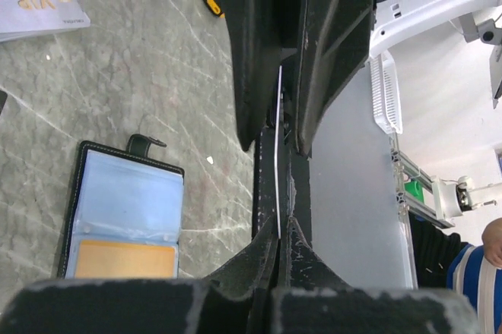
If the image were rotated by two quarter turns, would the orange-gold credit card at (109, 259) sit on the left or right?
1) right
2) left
1
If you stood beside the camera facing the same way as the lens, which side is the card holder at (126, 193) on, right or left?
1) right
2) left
2
